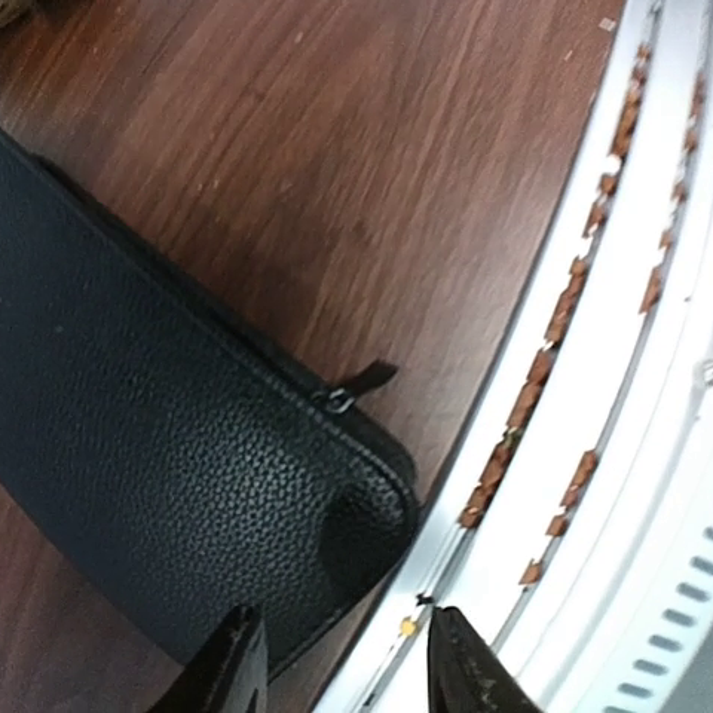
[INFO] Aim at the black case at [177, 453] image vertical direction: Up.
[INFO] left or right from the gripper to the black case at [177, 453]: Left.
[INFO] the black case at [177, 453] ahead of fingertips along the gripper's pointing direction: 0.04 m.
